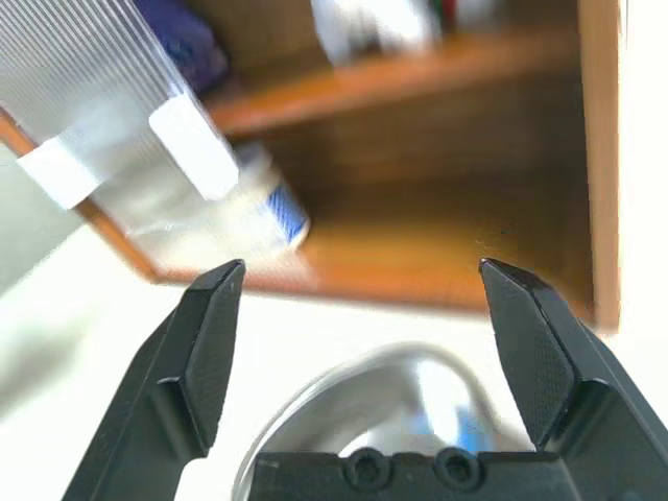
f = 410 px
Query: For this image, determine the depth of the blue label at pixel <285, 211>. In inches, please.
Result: 13.8 inches
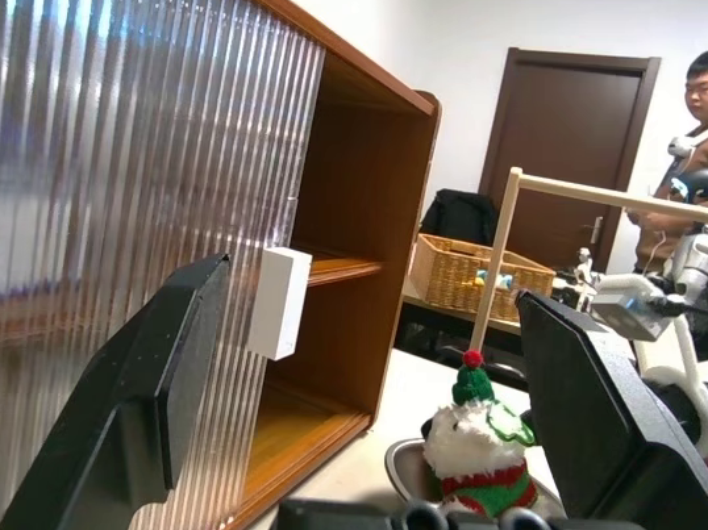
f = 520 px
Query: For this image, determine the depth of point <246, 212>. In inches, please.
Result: 10.2 inches
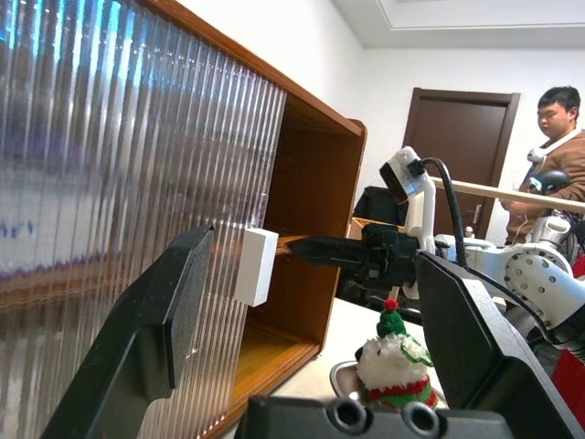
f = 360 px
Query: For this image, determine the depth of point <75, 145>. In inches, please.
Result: 6.3 inches
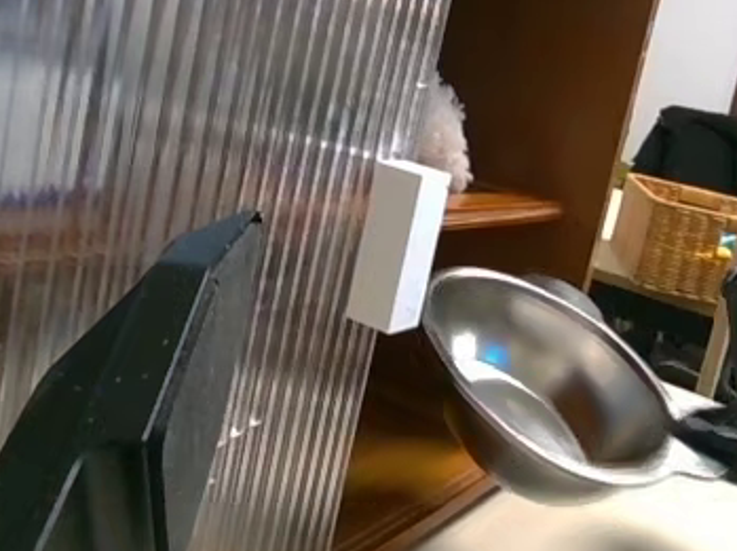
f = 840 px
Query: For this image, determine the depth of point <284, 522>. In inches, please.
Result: 12.3 inches
